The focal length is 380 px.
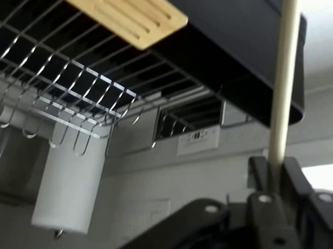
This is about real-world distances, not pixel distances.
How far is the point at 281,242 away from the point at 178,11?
235 mm

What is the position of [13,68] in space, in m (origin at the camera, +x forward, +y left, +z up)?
(0.644, 0.245, 0.090)

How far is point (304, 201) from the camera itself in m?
0.125

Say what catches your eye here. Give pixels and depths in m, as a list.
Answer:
- wooden chopstick [286,56]: 0.142 m

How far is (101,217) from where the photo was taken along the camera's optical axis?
106.7 cm

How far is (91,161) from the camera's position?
81.9 centimetres

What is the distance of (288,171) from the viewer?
0.146 m

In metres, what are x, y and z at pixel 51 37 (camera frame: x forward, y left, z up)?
(0.549, 0.157, 0.120)

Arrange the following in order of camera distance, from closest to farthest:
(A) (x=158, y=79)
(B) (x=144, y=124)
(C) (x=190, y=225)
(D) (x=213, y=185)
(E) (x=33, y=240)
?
1. (C) (x=190, y=225)
2. (A) (x=158, y=79)
3. (B) (x=144, y=124)
4. (D) (x=213, y=185)
5. (E) (x=33, y=240)

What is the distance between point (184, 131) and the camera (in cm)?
74.4

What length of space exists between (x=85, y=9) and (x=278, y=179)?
225mm

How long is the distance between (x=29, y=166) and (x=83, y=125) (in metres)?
0.415

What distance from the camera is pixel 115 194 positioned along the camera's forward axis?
1065 millimetres

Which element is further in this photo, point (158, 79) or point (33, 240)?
point (33, 240)

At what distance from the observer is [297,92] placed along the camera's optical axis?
40.2 cm

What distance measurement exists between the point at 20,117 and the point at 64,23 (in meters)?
0.563

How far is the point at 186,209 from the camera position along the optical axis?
0.119m

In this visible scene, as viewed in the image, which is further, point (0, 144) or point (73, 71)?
point (0, 144)
